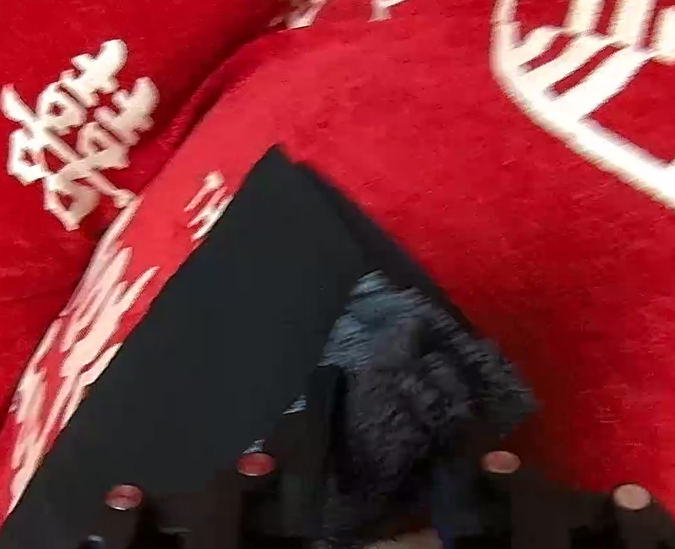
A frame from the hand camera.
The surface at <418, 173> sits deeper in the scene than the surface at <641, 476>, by 9.4 cm.
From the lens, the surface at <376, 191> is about 18.8 cm away.
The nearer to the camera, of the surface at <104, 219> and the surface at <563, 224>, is the surface at <563, 224>.
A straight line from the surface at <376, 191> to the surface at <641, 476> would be 15.0 cm long.
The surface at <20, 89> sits 35.5 cm from the camera.
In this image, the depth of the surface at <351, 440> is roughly 9.8 cm.
